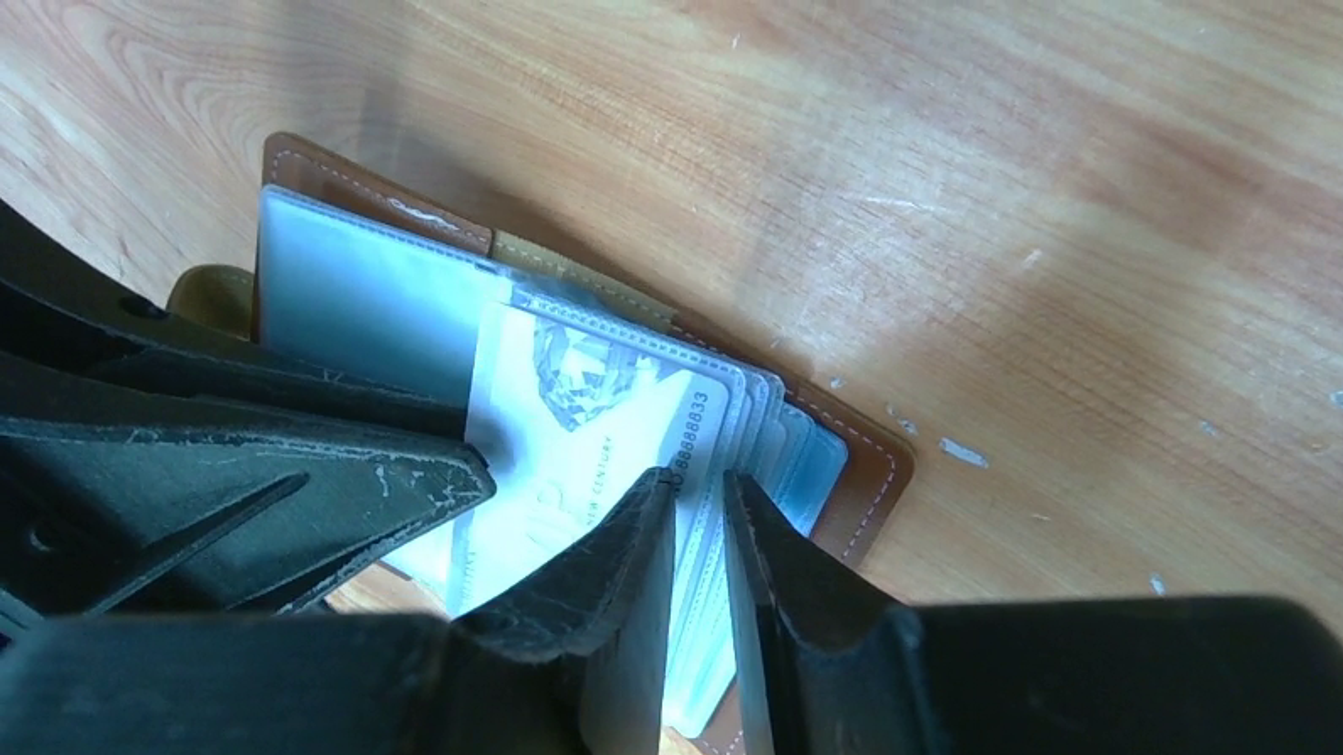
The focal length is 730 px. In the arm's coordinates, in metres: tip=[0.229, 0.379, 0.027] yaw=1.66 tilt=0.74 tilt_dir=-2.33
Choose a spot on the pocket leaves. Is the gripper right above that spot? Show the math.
Pocket leaves: at (701, 509)
Spot straight below the gripper: (689, 482)
Gap right in the image ~ 0.002 m
Gap up in the image ~ -0.006 m
Image right, in the arm's axes = (cos(yaw), sin(yaw)) = (cos(1.66), sin(1.66)) = (-0.089, 0.996)
Image up, in the arm's axes = (-sin(yaw), cos(yaw)) = (-0.996, -0.089)
Move = gap right * image right + gap up * image up = 0.002 * (-0.089, 0.996) + (-0.006) * (-0.996, -0.089) = (0.006, 0.003) m
Target = tip + move = (0.229, 0.379) + (0.006, 0.003) = (0.235, 0.382) m
Length of the move = sqrt(0.006**2 + 0.003**2) = 0.007 m
Lined up (within 0.02 m)? 0.007 < 0.02, so yes
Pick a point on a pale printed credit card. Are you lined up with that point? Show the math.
Pale printed credit card: at (576, 424)
Spot straight below the gripper: (689, 482)
Gap right in the image ~ -0.022 m
Gap up in the image ~ 0.011 m
Image right, in the arm's axes = (cos(yaw), sin(yaw)) = (cos(1.66), sin(1.66)) = (-0.089, 0.996)
Image up, in the arm's axes = (-sin(yaw), cos(yaw)) = (-0.996, -0.089)
Move = gap right * image right + gap up * image up = -0.022 * (-0.089, 0.996) + 0.011 * (-0.996, -0.089) = (-0.009, -0.023) m
Target = tip + move = (0.229, 0.379) + (-0.009, -0.023) = (0.220, 0.356) m
Length of the move = sqrt((-0.009)**2 + (-0.023)**2) = 0.025 m
Lined up (within 0.02 m)? 0.025 >= 0.02, so no
